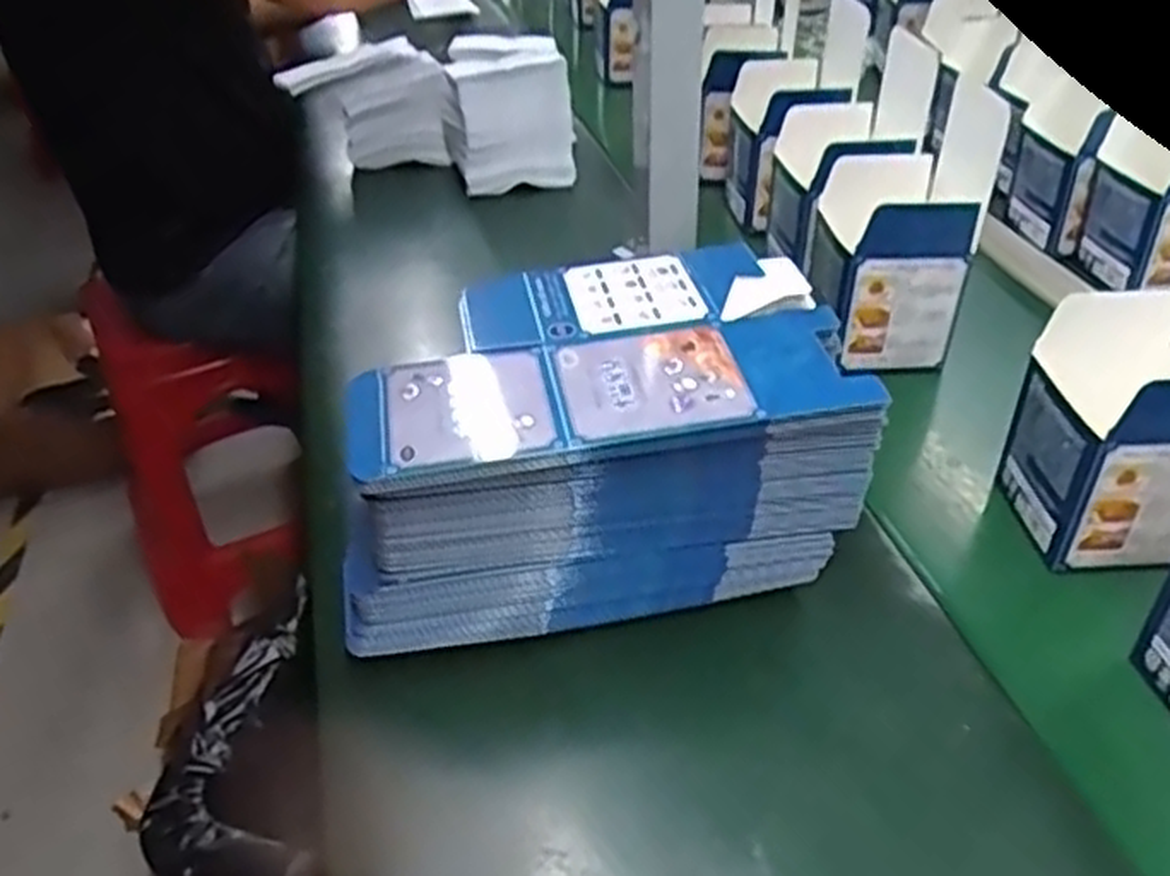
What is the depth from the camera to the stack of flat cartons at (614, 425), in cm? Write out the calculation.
Edges: (350, 477), (888, 404)
Real span across the line of sight ≈ 29.0 cm
Apparent span = √((888 - 350)² + (477 - 404)²) = 543 px
Focal length ≈ 980 px
Depth = focal length × real span / apparent span = 980 × 29.0 / 543 = 52.3 cm
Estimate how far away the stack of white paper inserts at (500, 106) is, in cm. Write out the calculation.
Edges: (496, 35), (496, 196)
Real span across the line of sight ≈ 15.4 cm
Apparent span = 196 - 35 = 161 px
Depth = focal length × real span / apparent span = 980 × 15.4 / 161 = 93.7 cm
